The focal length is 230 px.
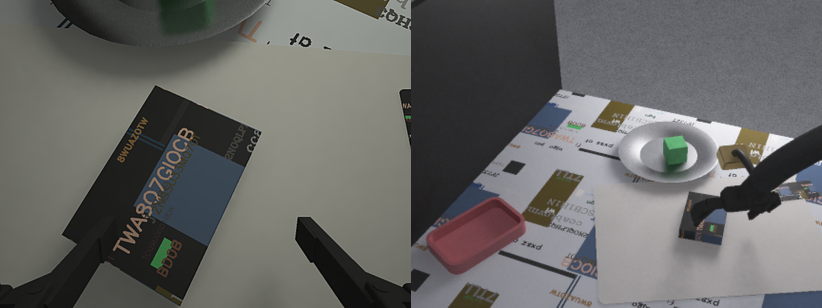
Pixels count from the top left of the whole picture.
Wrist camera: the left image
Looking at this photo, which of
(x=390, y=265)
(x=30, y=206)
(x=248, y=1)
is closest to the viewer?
(x=390, y=265)

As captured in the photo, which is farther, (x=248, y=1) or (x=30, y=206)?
(x=248, y=1)

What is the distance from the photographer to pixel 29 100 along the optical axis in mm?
192

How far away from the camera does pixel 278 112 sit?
180 millimetres

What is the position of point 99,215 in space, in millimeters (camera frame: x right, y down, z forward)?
(-66, 38, 141)

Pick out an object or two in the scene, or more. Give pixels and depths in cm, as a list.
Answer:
- box [167, 190]: 14.4 cm

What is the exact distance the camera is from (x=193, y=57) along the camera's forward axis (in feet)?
0.646

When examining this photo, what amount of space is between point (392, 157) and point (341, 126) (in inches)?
1.62

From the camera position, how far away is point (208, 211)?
0.456ft

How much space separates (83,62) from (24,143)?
84 mm

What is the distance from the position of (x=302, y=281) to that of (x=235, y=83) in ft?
0.497

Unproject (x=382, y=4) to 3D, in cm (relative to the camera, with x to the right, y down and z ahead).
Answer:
(16.0, -13.5, 20.5)

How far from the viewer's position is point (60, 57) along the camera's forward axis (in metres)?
0.203

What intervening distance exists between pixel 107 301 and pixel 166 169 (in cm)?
9.5

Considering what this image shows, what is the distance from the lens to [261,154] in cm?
17.1

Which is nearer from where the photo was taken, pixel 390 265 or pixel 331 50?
pixel 390 265

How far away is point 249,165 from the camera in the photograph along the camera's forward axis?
0.169 m

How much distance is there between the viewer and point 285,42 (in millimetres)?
199
